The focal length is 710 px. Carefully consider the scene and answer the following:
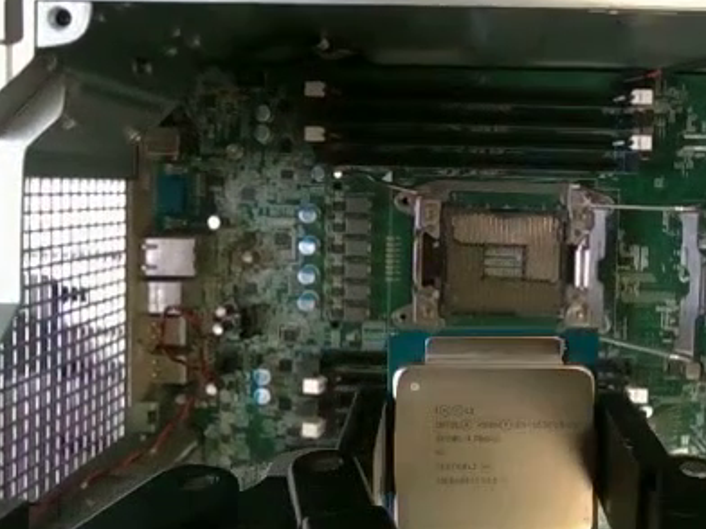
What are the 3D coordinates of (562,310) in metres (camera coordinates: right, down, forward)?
(0.098, 0.022, 0.326)

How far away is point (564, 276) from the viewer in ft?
1.064

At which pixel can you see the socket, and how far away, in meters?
(506, 263), 0.328 meters

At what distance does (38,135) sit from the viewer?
0.706ft

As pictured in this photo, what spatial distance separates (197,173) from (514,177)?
0.153m

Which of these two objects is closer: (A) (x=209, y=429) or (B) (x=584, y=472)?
(B) (x=584, y=472)

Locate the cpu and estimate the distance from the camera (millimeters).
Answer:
(496, 452), 131 millimeters

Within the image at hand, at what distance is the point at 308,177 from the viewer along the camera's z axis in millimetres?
343

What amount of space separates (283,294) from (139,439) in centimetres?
9.0

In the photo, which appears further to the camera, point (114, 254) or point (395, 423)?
point (114, 254)

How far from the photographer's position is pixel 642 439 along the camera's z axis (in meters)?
0.114

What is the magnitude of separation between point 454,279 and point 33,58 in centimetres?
20.0

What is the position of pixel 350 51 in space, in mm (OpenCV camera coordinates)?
(-1, -97, 317)

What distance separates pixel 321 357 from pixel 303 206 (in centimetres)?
7.3

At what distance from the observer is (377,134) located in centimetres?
33.4

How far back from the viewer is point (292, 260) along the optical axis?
348 millimetres

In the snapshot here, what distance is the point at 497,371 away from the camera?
0.433 feet

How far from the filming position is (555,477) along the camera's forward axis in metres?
0.130

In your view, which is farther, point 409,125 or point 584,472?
point 409,125
